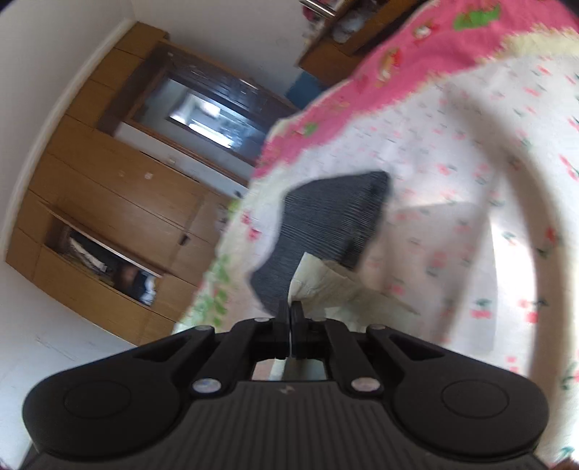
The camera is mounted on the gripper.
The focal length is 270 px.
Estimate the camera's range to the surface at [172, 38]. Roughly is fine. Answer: 2.03 meters.
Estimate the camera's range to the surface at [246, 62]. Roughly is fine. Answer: 2.11 meters.
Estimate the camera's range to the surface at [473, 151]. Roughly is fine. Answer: 0.17 meters.
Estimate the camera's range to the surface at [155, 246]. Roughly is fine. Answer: 2.11 meters.
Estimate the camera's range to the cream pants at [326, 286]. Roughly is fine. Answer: 0.14 meters.
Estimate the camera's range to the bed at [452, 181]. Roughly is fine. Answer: 0.18 meters.
